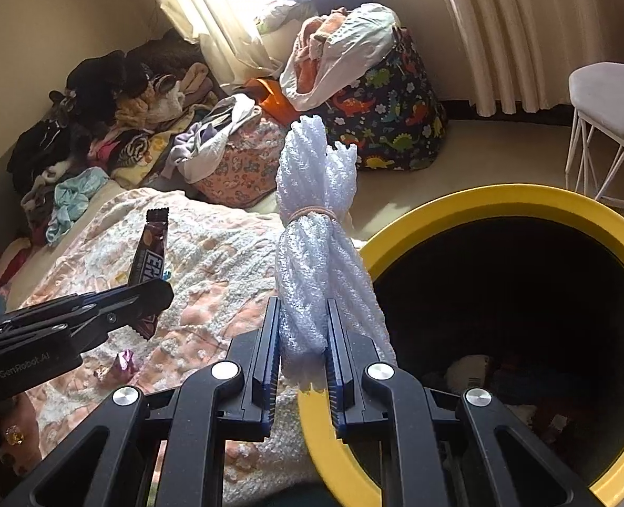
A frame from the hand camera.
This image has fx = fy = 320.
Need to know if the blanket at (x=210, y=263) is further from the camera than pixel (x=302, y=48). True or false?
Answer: false
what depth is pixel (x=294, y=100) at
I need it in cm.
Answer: 100.4 centimetres
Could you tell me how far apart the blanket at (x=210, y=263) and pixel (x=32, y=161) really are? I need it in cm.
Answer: 179.0 centimetres
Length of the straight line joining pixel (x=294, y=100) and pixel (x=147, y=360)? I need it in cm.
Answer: 95.2 centimetres
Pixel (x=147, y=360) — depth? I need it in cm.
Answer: 30.3 centimetres
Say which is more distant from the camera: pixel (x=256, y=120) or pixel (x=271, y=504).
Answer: pixel (x=256, y=120)
